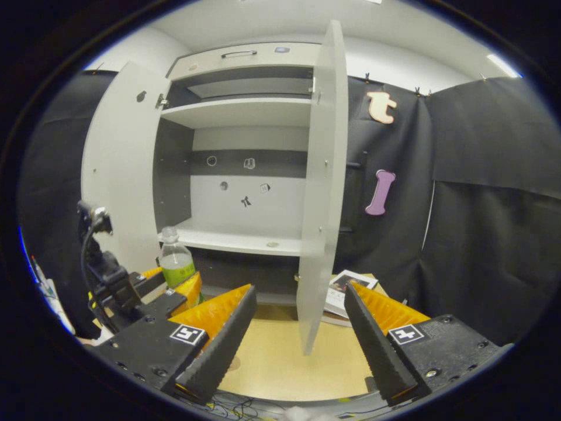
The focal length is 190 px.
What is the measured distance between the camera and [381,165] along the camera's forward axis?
0.879m

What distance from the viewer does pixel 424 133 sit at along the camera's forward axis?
2.511 feet

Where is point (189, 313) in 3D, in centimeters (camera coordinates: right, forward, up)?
(-5.9, 9.0, -7.2)

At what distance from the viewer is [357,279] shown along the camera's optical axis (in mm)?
693

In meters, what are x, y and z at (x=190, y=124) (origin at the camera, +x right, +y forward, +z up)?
(-0.352, 0.587, 0.372)

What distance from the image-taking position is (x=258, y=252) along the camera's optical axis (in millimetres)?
488

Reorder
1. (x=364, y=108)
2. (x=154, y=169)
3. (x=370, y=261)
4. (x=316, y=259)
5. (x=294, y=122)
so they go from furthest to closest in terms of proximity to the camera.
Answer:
(x=370, y=261), (x=364, y=108), (x=294, y=122), (x=154, y=169), (x=316, y=259)

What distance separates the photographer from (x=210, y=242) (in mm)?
503

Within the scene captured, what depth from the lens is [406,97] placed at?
2.451 feet

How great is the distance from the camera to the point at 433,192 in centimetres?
81.4

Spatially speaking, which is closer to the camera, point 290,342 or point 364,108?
point 290,342

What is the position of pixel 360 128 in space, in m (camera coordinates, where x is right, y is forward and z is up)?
(0.422, 0.857, 0.508)

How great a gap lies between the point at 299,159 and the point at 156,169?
50.2 centimetres

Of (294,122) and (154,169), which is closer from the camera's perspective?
(154,169)

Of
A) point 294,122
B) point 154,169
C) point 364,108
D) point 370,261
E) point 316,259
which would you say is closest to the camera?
point 316,259

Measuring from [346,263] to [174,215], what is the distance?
0.974 m

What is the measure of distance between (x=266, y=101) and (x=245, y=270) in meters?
0.680

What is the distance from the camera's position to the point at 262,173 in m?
0.689

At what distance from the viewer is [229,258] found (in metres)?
0.801

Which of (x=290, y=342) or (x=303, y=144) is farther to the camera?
(x=303, y=144)

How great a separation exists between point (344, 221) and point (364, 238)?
7.07 inches

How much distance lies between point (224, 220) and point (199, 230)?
0.153 m

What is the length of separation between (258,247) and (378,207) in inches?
29.81
